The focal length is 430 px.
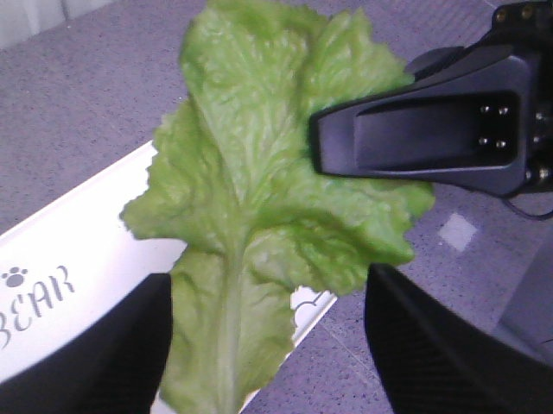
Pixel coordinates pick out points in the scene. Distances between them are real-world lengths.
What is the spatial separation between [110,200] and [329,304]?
0.825 ft

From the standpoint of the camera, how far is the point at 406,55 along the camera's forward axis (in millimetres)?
668

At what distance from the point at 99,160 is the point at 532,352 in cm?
139.4

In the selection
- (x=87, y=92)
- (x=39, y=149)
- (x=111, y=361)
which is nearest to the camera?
(x=111, y=361)

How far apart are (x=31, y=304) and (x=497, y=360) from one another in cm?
41.0

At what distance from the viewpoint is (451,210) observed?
527mm

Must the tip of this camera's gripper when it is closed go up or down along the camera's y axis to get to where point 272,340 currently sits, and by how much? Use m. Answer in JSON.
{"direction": "down", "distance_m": 0.029}

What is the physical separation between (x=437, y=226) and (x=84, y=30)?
0.524m

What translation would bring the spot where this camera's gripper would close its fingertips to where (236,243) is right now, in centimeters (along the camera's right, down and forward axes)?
(-1.2, -0.9, 3.9)

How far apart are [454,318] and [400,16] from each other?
726 millimetres

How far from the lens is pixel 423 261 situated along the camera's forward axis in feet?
1.582

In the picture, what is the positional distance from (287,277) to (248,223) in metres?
0.025

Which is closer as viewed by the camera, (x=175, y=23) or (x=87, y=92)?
(x=87, y=92)

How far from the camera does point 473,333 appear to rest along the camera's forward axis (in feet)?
0.272

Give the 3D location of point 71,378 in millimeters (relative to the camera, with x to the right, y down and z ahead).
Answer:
(-31, 30, 68)

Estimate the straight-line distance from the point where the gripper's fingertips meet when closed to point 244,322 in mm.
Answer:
46

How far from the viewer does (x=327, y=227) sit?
16.0cm

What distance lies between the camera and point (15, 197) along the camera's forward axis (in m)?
0.442

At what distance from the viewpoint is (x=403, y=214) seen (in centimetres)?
15.5

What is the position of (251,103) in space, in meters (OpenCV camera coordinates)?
(-0.006, -0.032, 0.159)

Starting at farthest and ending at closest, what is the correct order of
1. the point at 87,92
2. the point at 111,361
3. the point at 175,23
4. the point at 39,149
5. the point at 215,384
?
the point at 175,23, the point at 87,92, the point at 39,149, the point at 215,384, the point at 111,361

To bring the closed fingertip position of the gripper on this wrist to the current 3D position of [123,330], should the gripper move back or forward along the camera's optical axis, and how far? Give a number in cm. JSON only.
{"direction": "back", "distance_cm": 3.6}

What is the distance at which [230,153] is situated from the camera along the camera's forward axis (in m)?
0.158

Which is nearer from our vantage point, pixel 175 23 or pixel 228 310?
pixel 228 310

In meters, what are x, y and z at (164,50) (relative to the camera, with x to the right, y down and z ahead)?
(-0.141, -0.189, 0.590)

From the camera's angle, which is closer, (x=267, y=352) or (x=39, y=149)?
(x=267, y=352)

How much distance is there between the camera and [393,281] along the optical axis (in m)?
0.105
